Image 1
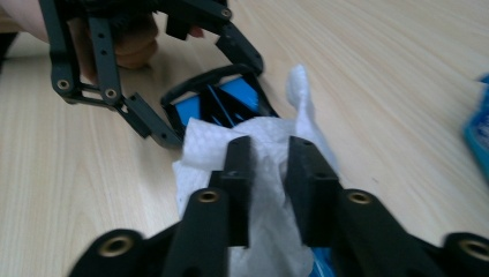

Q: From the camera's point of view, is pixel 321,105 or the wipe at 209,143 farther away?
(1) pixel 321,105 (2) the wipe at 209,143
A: (1)
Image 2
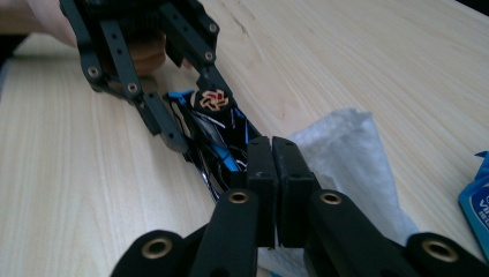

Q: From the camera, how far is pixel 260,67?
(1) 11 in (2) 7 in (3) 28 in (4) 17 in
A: (1)
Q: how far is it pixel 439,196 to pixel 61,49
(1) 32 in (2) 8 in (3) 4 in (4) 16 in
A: (4)
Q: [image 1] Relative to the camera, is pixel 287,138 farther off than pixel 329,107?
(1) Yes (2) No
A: (2)
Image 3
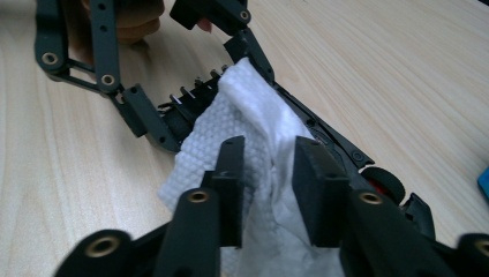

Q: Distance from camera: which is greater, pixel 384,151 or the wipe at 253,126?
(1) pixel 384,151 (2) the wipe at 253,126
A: (1)
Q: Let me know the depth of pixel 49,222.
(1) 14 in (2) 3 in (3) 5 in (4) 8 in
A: (3)
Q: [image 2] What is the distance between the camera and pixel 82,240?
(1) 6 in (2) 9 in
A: (1)
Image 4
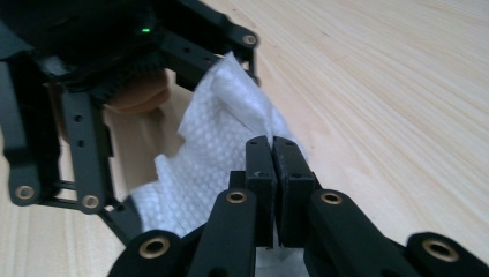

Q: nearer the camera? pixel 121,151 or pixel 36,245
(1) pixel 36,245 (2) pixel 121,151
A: (1)
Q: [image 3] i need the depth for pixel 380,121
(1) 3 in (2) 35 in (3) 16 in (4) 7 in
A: (4)
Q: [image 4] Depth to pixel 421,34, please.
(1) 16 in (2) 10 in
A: (2)
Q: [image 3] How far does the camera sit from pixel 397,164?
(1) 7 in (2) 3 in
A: (1)
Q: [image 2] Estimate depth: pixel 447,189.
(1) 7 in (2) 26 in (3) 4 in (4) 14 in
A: (1)
